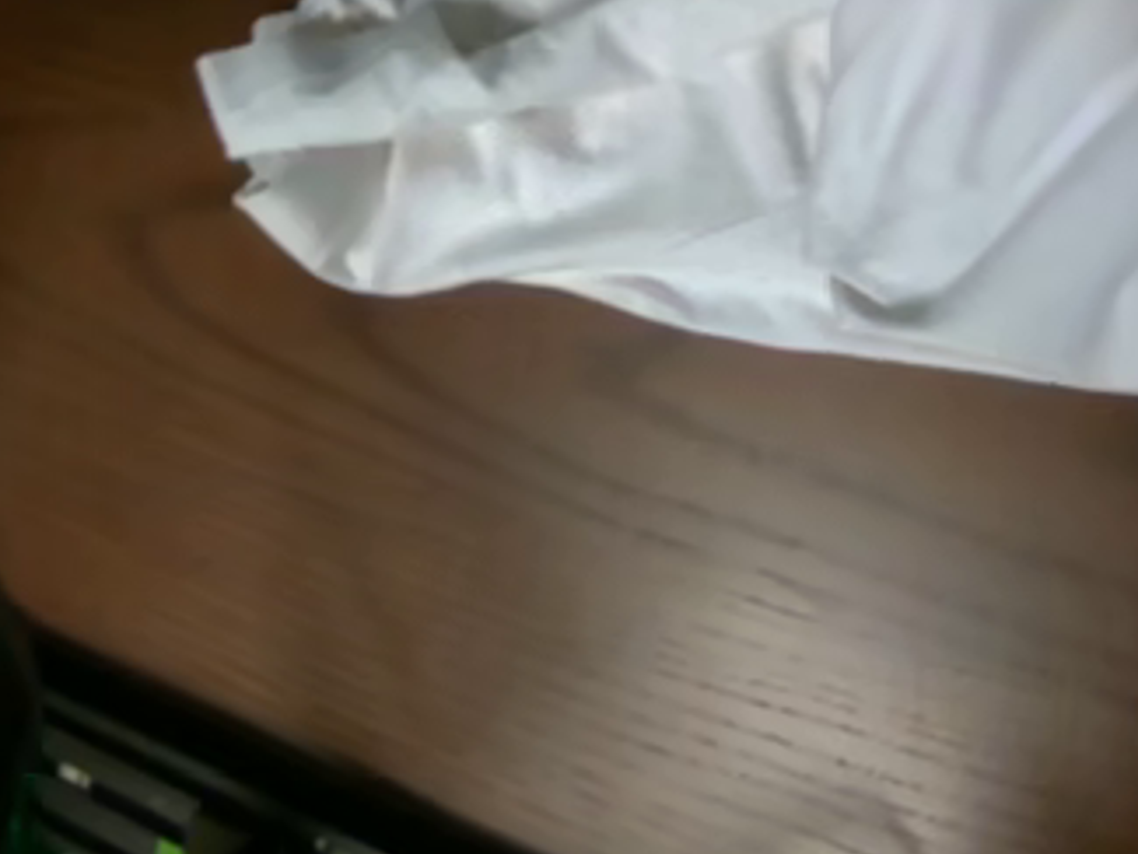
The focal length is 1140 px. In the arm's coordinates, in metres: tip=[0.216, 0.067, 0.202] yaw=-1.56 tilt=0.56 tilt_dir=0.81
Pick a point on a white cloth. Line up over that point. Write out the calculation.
White cloth: pixel (1034, 15)
Spot straight below the gripper: (942, 380)
Gap right in the image: about 0.021 m
Gap up in the image: about 0.088 m
Image right, in the arm's axes = (cos(yaw), sin(yaw)) = (cos(-1.56), sin(-1.56)) = (0.011, -1.000)
Image up, in the arm's axes = (-sin(yaw), cos(yaw)) = (1.000, 0.011)
Move = gap right * image right + gap up * image up = 0.021 * (0.011, -1.000) + 0.088 * (1.000, 0.011) = (0.088, -0.020) m
Target = tip + move = (0.216, 0.067) + (0.088, -0.020) = (0.304, 0.047) m
Distance to move = sqrt(0.088^2 + (-0.020)^2) = 0.090 m
Lined up before the move (within 0.02 m)? 0.090 >= 0.02, so no
